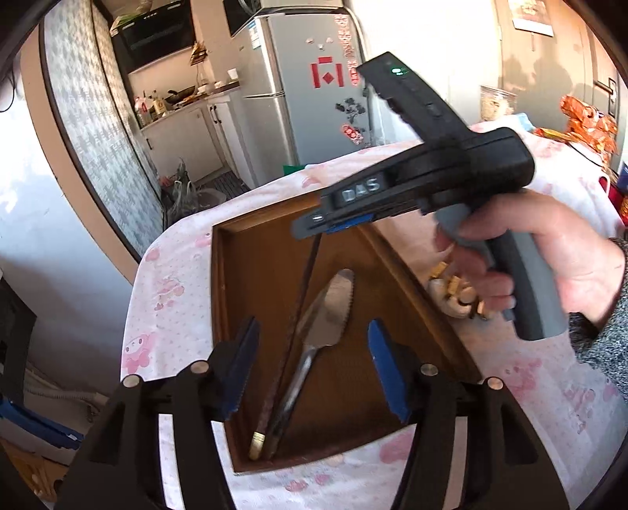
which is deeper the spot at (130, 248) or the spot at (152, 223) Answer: spot at (152, 223)
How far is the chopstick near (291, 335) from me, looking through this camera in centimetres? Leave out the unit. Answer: 18.9
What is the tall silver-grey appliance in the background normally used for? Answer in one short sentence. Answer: It is normally used to keep food and drinks cold.
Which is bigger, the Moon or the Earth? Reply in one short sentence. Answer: The Earth is bigger than the Moon.
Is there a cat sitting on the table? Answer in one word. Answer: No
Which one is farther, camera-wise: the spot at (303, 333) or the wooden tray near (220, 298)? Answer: wooden tray near (220, 298)
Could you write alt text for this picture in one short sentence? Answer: A hand holds a black and grey gripper tool above a brown tray of utensils on a pink-patterned tablecloth.
